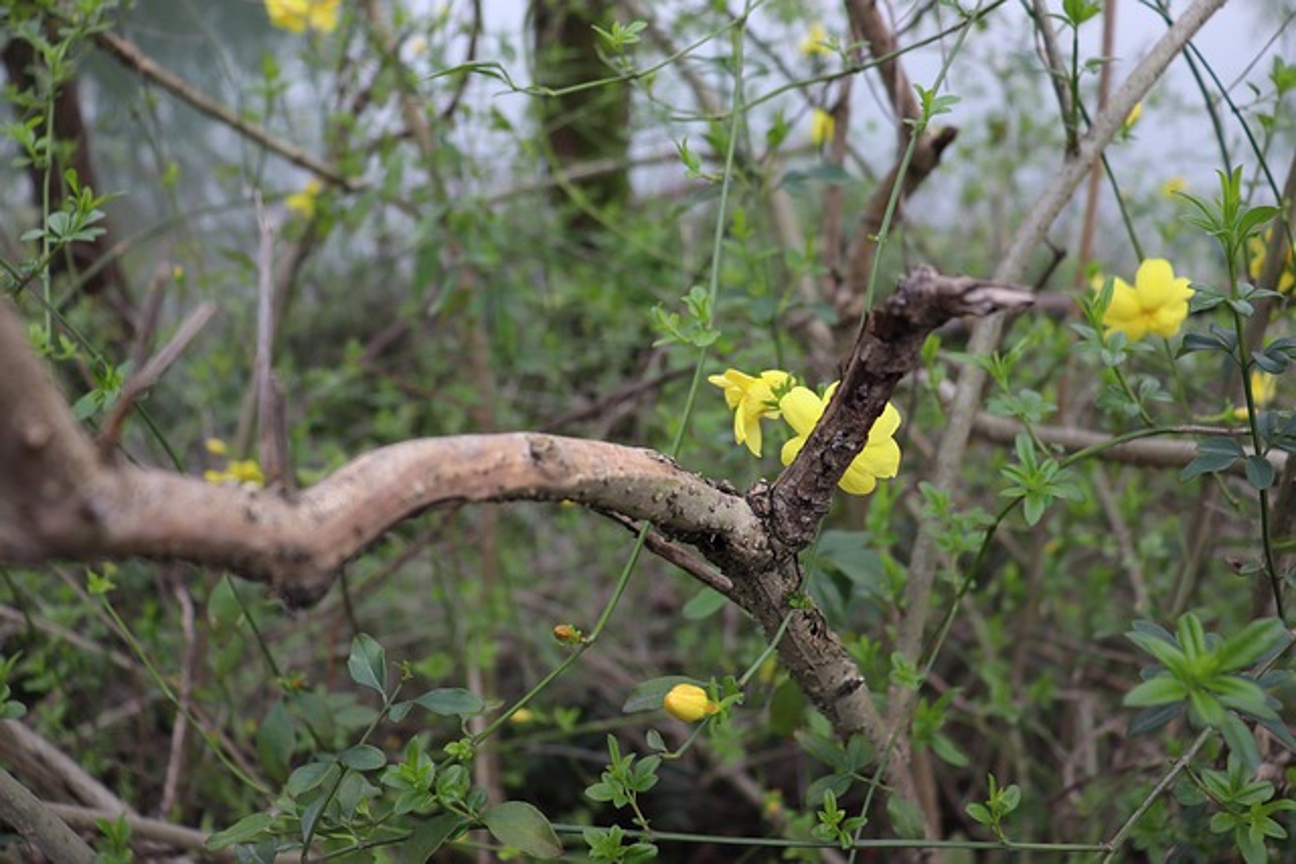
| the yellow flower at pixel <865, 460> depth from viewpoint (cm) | 50.3 |
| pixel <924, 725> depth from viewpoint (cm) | 60.6 |
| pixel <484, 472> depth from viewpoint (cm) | 40.8 |
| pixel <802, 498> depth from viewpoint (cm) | 48.0 |
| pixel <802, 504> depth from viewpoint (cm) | 48.1 |
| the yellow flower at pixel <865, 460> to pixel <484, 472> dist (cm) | 14.1 |
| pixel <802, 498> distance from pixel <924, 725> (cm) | 16.3 |
